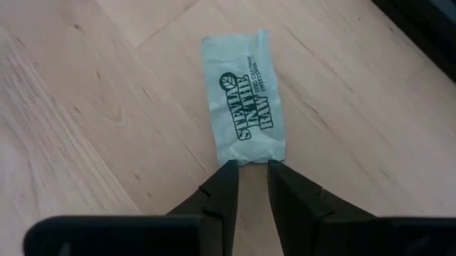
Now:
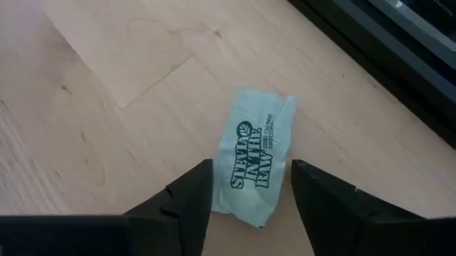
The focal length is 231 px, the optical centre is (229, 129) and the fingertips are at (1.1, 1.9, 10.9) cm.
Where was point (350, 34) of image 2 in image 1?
out of view
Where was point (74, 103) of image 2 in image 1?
[87, 42]
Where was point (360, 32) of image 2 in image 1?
out of view
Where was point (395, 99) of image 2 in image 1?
[411, 43]
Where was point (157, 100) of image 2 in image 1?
[170, 39]
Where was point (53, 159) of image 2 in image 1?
[72, 96]
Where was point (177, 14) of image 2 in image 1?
out of view
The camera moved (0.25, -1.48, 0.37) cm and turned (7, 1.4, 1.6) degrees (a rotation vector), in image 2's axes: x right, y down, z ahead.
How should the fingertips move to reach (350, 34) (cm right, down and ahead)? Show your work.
Same point in image 1: out of view, so can't triangulate
Depth by eye ≈ 11.0 cm
Right of the camera ≈ 5.9 cm
Down from the camera ≈ -4.6 cm
Offset = (right, down, depth) - fingertips = (5.9, -4.6, 11.0) - (1.1, 1.9, 10.9) = (4.8, -6.5, 0.1) cm
Would the fingertips close on that exact spot? no
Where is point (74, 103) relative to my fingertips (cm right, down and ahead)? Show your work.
Same point in image 1: (87, 42)
Lens distortion: small
Corrected for the turn = (87, 42) rotated by (-7, -1.4, -1.6) degrees = (83, 76)
Shift in y = 76 - 103 = -27 px
Pixels from centre = 76 - 129 = -53 px
Depth = (focal length · move down - pixels from centre · move ahead) / shift = (231 · (-1.48) - (-53) · 0.37) / (-27) = (-341.88 - (-19.61)) / (-27) = -322.27 / (-27) = 11.9 cm
Right of the camera = (x - centre x) · depth / focal length = (74 - 229) · 11.9 / 231 = -8.0 cm
Down from the camera = (y - centre y) · depth / focal length = (103 - 129) · 11.9 / 231 = -1.3 cm
Offset = (right, down, depth) - fingertips = (-8.0, -1.3, 11.9) - (1.1, 1.9, 10.9) = (-9.1, -3.2, 1.0) cm
Would the fingertips close on that exact spot? no
